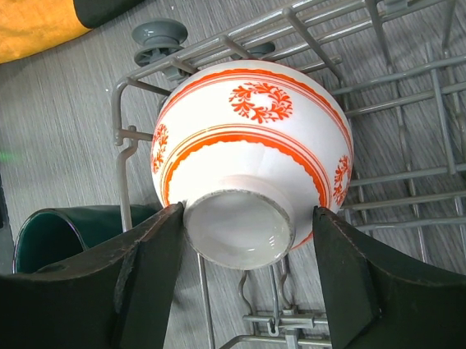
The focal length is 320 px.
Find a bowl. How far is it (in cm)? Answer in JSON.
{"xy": [253, 141], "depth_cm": 13.3}
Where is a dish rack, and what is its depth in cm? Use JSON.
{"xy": [368, 2], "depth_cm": 12.2}
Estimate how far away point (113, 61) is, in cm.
30.7
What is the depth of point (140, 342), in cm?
9.3
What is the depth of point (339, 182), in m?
0.152
